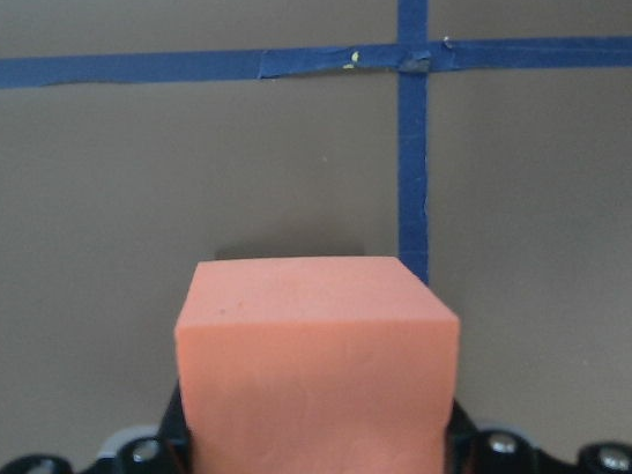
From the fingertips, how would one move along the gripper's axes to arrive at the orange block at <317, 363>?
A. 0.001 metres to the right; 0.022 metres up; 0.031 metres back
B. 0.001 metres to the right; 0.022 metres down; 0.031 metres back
A

